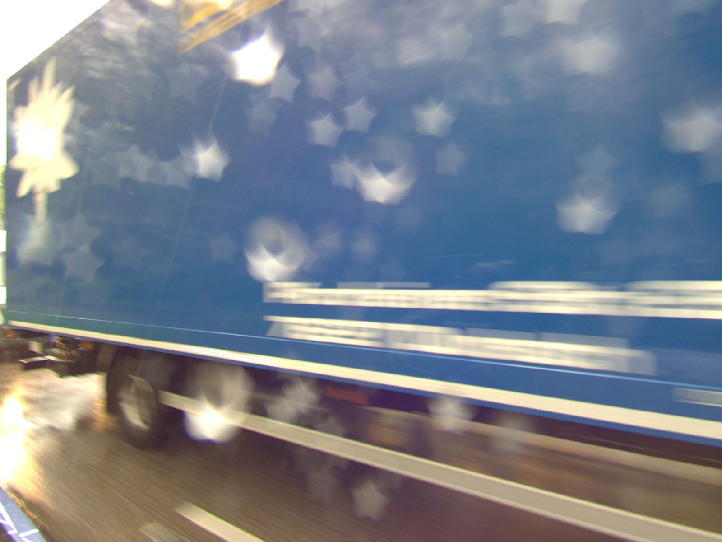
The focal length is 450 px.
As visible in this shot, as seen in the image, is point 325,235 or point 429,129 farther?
point 325,235

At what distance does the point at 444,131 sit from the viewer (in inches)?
78.9

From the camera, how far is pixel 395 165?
215 cm

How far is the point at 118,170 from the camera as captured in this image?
3.74 metres

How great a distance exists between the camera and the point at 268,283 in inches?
105

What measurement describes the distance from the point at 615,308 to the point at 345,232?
4.10 ft

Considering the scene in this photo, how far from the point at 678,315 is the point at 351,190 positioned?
1.52 meters

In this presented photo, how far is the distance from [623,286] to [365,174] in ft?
4.02

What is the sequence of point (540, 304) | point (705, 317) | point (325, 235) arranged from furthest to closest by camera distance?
1. point (325, 235)
2. point (540, 304)
3. point (705, 317)

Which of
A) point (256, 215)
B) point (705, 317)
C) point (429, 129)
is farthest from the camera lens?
point (256, 215)

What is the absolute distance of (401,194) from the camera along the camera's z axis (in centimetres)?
215

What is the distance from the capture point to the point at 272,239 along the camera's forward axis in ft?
8.88

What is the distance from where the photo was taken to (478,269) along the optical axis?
198cm

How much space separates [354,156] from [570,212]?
110 cm

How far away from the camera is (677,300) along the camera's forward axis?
1576mm

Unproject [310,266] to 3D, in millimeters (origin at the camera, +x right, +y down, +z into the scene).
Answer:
(-280, -23, 2477)

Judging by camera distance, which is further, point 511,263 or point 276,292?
point 276,292

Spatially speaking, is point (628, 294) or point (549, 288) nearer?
point (628, 294)

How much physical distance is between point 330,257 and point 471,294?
82cm

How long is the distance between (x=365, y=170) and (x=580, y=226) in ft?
3.33

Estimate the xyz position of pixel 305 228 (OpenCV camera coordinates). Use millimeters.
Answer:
(-315, -232, 2526)

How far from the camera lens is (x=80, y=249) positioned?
4177 millimetres

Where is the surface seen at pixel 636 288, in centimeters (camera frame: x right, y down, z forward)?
(99, 6, 164)
